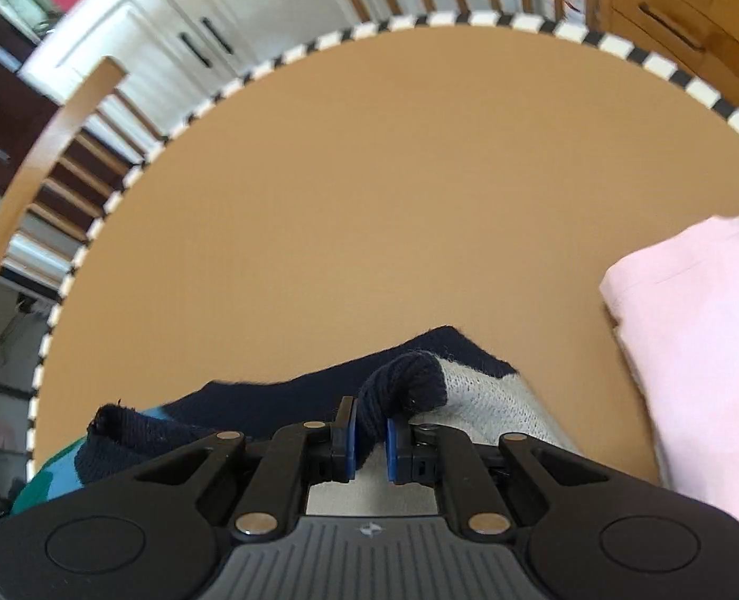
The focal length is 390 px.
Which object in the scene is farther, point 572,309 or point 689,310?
point 572,309

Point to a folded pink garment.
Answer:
(720, 394)

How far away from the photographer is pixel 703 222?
17.4cm

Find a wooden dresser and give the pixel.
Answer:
(693, 30)

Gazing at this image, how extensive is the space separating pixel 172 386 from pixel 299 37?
2.975ft

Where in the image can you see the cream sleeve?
[498, 400]

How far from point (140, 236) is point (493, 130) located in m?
0.387

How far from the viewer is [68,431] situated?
1.159ft

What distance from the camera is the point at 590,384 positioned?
0.189m

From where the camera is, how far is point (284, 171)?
33.3cm

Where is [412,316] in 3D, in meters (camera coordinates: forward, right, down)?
(0.242, 0.027, 0.010)

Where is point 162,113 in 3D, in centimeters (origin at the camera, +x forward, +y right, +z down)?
(89.1, -56.5, -52.0)

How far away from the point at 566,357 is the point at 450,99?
22.4 cm

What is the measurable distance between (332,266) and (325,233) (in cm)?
3.0

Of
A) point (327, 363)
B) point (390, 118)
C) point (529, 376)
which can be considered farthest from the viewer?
point (390, 118)

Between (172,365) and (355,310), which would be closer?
(355,310)

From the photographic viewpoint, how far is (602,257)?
0.208 meters

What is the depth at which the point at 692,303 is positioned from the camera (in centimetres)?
14.7

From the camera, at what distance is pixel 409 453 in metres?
0.093

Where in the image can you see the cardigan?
(260, 405)

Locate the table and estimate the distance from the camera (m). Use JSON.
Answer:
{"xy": [387, 194], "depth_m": 0.281}

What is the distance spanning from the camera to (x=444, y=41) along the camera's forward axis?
1.062ft
